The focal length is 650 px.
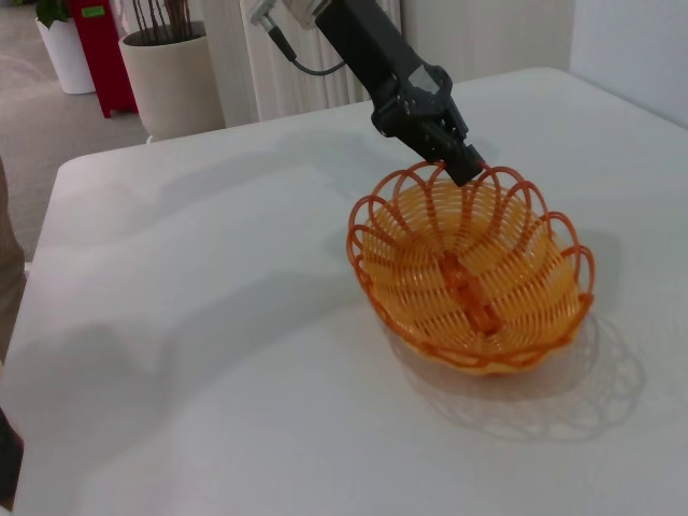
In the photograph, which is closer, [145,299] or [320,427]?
[320,427]

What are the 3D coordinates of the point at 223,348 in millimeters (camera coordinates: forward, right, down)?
(406, -80, 56)

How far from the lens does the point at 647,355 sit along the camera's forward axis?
36.1cm

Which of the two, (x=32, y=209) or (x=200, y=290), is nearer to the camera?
(x=200, y=290)

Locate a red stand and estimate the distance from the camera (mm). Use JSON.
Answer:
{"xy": [101, 55], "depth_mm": 2575}

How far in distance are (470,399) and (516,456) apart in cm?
4.3

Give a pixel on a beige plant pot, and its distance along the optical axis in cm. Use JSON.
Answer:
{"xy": [177, 82], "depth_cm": 195.1}

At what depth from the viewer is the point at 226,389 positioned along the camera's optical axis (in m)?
0.374

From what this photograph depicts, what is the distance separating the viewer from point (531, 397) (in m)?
0.344

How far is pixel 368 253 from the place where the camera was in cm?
43.4

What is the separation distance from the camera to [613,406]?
1.090 ft

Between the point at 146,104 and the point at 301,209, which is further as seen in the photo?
the point at 146,104

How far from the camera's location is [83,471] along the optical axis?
33.5 centimetres

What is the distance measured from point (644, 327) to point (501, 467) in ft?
0.446

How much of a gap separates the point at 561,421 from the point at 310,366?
14.2 cm

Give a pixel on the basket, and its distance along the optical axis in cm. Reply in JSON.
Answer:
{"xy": [473, 274], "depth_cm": 42.0}

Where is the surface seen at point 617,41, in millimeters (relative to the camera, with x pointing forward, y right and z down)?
(683, 277, -227)

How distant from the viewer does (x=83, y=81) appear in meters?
2.848

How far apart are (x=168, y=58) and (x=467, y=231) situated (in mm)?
1675

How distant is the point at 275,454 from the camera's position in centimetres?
33.0
